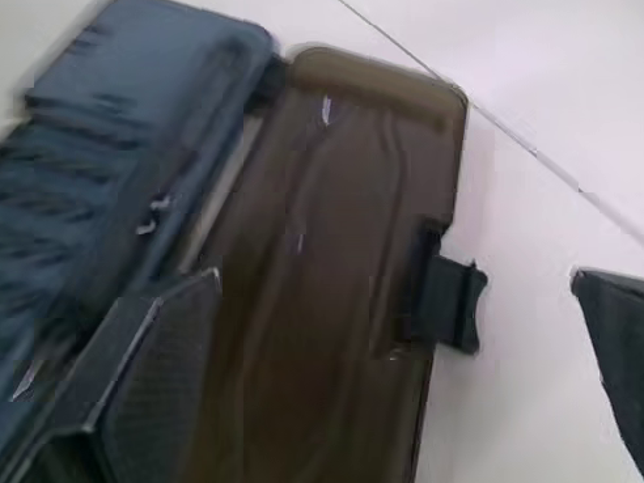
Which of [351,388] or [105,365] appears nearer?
[105,365]

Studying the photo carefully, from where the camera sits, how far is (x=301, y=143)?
22.5cm

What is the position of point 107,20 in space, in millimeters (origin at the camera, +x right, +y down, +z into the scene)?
(-99, -102, 238)

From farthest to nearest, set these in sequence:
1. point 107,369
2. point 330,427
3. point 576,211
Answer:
point 576,211, point 330,427, point 107,369

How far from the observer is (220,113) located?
8.60 inches

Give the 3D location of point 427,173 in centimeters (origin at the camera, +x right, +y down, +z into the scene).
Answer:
(4.6, -3.0, 22.8)

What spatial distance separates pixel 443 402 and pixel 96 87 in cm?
18.1

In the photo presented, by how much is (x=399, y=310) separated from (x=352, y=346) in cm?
2.3

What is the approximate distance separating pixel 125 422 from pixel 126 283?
11.5cm

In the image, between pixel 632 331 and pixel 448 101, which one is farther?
pixel 448 101

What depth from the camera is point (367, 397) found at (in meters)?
0.17

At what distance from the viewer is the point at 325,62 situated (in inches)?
10.21

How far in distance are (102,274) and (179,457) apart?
0.10 m

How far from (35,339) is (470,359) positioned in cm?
14.0

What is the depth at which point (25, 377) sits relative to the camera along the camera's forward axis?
14.2 cm

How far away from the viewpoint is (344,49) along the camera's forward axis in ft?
0.91

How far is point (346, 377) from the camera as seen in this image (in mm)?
169

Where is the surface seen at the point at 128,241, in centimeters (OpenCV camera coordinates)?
(-6.6, 0.0, 17.5)

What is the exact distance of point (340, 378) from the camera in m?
0.17

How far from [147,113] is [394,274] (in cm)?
11.6

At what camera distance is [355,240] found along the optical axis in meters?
0.20

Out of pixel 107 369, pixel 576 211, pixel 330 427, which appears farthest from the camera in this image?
pixel 576 211

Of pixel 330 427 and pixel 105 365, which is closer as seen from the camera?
pixel 105 365
